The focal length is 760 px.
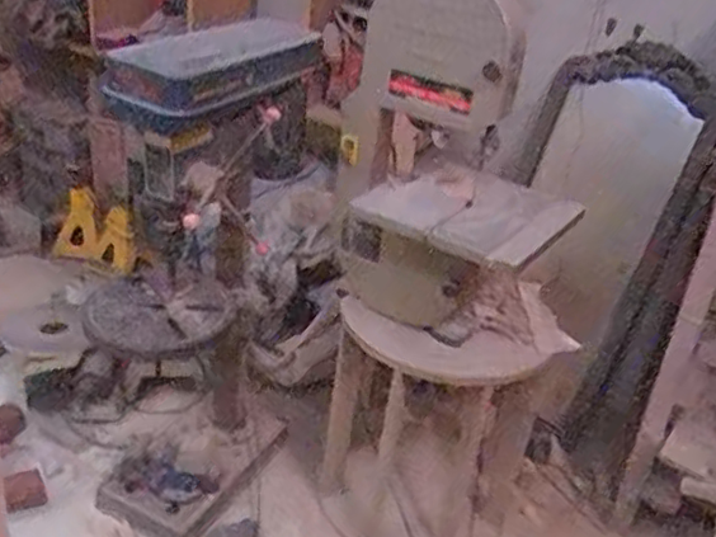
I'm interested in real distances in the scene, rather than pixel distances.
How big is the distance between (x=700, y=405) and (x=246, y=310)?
3.115 feet

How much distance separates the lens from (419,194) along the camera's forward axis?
4.294 ft

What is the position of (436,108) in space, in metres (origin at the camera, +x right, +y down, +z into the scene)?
(0.129, -0.264, 1.244)

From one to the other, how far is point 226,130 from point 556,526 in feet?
3.665

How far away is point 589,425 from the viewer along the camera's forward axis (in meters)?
1.788

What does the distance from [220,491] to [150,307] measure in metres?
0.445

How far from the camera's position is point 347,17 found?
1869 millimetres

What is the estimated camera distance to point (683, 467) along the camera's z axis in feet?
4.933

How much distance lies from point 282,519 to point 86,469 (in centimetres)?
45.8

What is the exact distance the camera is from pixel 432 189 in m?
1.322

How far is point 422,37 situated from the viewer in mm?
1208

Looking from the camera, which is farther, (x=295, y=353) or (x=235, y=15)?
(x=235, y=15)

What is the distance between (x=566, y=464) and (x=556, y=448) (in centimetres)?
4.4

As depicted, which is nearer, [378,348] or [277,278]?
[378,348]

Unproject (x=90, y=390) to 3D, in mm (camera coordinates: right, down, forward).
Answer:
(-634, 289, 1800)

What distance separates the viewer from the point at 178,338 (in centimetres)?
136.4

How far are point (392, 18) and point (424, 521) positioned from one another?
3.387 ft

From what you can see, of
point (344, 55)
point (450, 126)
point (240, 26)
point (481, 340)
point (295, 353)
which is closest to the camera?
point (450, 126)

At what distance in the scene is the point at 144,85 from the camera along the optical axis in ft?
3.778

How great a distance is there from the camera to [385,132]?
132.6cm

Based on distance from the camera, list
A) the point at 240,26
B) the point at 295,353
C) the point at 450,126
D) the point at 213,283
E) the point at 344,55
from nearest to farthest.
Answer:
the point at 450,126 → the point at 213,283 → the point at 295,353 → the point at 344,55 → the point at 240,26

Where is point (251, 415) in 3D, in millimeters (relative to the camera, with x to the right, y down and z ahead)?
(-247, 343, 1773)

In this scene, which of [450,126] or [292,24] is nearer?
[450,126]
